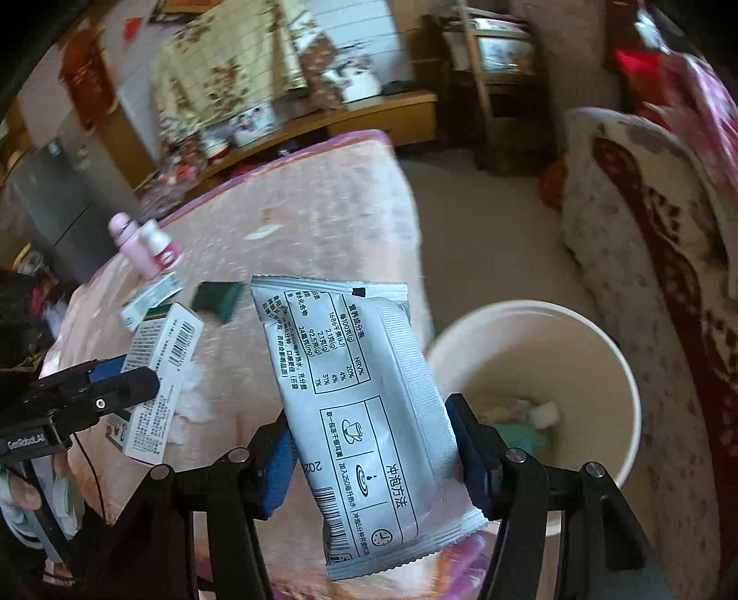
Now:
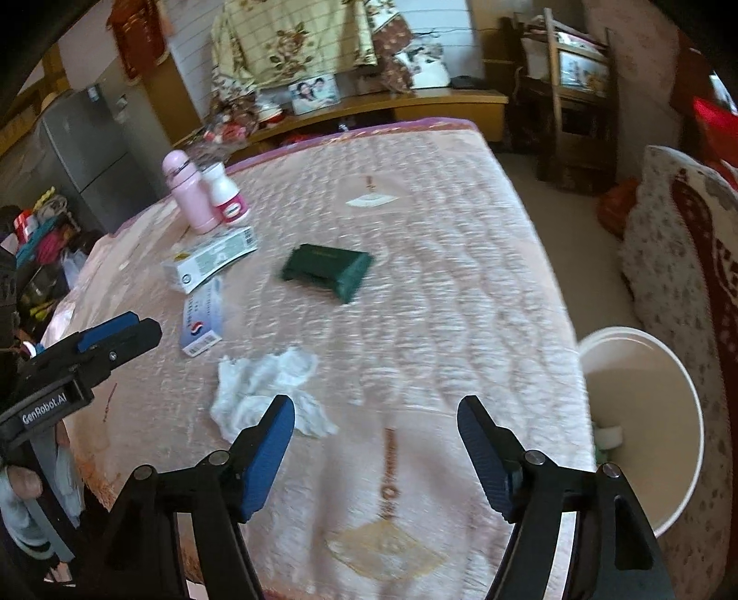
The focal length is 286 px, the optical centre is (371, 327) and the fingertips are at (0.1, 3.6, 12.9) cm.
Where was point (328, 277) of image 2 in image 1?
[212, 306]
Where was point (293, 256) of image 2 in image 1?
[198, 293]
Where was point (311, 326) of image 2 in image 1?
[206, 344]
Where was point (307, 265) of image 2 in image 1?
[204, 298]
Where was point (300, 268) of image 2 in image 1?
[199, 302]
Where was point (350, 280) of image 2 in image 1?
[228, 305]
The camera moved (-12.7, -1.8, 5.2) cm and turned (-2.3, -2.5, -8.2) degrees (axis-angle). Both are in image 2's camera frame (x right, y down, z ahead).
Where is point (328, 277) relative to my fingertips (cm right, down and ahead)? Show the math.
In image 1: (212, 306)
Lens distortion: too large to triangulate
Depth by eye ~ 25.0 cm
Right of the camera ~ -3.9 cm
Down from the camera ~ -4.5 cm
From the fingertips = (right, down, depth) - fingertips = (-3.9, -4.5, 25.0) - (0.1, 3.6, 12.9) = (-4.0, -8.1, 12.1) cm
Is that point where the fingertips would close? no
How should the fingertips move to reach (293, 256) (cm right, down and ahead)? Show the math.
In image 1: (198, 293)
Lens distortion: too large to triangulate
Depth by eye ~ 28.1 cm
Right of the camera ~ -8.1 cm
Down from the camera ~ -7.3 cm
From the fingertips = (right, down, depth) - fingertips = (-8.1, -7.3, 28.1) - (0.1, 3.6, 12.9) = (-8.2, -10.9, 15.2) cm
Is that point where the fingertips would close? no
